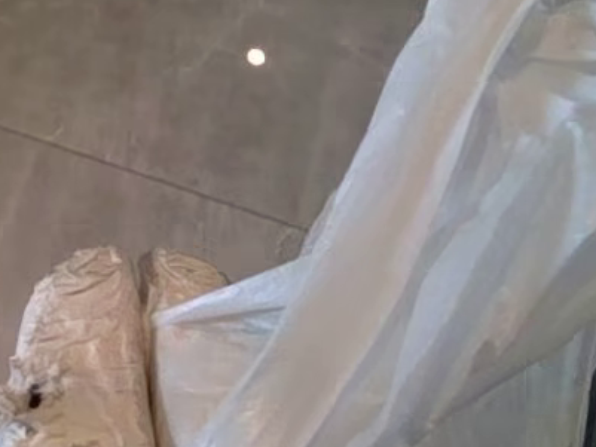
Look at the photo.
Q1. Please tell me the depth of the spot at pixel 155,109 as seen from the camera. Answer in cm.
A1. approximately 99.4 centimetres

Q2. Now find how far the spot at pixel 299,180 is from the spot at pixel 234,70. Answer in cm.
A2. approximately 15.4 centimetres

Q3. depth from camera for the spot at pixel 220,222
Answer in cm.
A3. approximately 92.5 centimetres

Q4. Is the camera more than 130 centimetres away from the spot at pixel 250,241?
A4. no

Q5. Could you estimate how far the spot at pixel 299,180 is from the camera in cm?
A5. approximately 97.1 centimetres

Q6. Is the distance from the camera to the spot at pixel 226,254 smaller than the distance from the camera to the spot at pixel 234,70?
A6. yes

